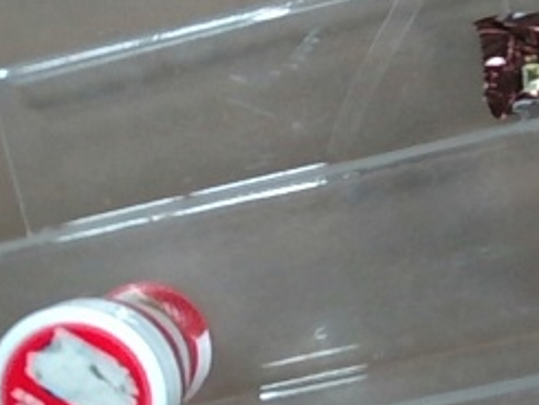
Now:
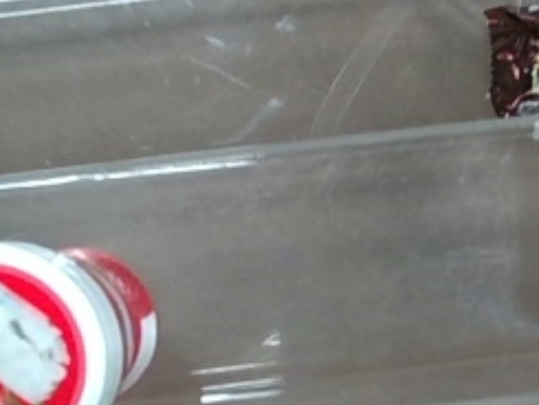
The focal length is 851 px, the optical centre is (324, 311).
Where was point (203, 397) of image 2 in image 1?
[260, 395]
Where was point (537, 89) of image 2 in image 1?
[528, 88]
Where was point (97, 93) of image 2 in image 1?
[143, 132]
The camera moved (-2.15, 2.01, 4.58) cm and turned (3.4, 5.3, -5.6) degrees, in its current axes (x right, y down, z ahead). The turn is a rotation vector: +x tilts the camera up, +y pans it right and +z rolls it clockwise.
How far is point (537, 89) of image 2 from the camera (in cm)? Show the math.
Match in image 1: (528, 88)
Lens distortion: small
Without the rotation = (528, 88) rotated by (-3.4, -5.3, 5.6) degrees = (462, 161)
Disparity in x = 462 - 537 = -75 px
Pixels from centre = 462 - 324 = 138 px
Depth = (focal length × move right - pixels from centre × move ahead) / disparity = (851 × (-2.15) - 138 × 4.58) / (-75) = (-1829.65 - 632.04) / (-75) = -2461.69 / (-75) = 32.8 cm
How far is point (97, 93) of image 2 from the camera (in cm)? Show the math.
Match in image 1: (143, 132)
Lens distortion: small
Without the rotation = (143, 132) rotated by (-3.4, -5.3, 5.6) degrees = (78, 160)
Disparity in y = 160 - 93 = 67 px
Pixels from centre = 160 - 311 = -151 px
Depth = (focal length × move down - pixels from centre × move ahead) / disparity = (851 × 2.01 - (-151) × 4.58) / 67 = (1710.51 - (-691.58)) / 67 = 2402.09 / 67 = 35.9 cm
